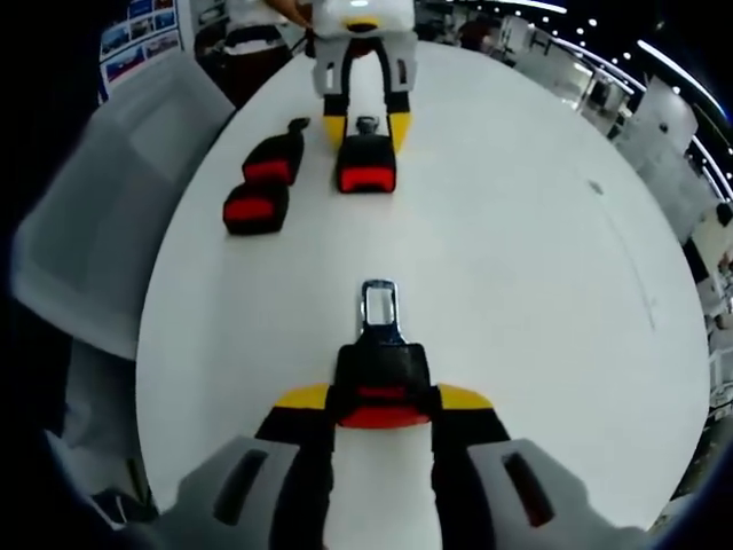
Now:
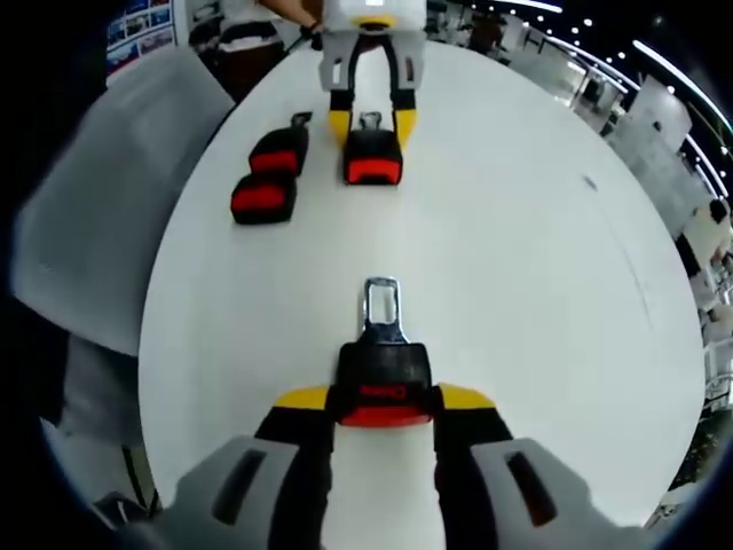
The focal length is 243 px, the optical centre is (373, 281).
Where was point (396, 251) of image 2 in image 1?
[389, 261]
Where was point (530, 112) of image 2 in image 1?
[534, 113]
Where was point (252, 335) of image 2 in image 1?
[244, 345]
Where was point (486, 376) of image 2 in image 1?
hidden
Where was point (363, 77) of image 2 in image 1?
[359, 80]
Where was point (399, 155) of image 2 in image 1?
[392, 161]
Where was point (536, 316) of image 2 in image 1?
[535, 327]
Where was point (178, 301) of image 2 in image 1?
[175, 310]
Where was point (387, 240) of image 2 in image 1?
[380, 249]
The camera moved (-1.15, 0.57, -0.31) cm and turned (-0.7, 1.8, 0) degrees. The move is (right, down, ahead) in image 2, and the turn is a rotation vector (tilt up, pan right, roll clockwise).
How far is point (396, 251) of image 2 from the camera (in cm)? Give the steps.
Same point in image 1: (389, 261)
Lens distortion: small
Corrected for the turn = (389, 261) rotated by (0.7, -1.8, 0) degrees = (381, 258)
Disparity in x = 381 − 396 = -15 px
Pixels from centre = 381 − 373 = 8 px
Depth = (focal length × move right − pixels from centre × move ahead) ÷ disparity = (243 × (-1.15) − 8 × (-0.31)) ÷ (-15) = (-279.45 − (-2.48)) ÷ (-15) = -276.97 ÷ (-15) = 18.5 cm
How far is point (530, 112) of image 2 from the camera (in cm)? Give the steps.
Same point in image 1: (534, 113)
Lens distortion: too large to triangulate
Depth by eye ≈ 40.6 cm
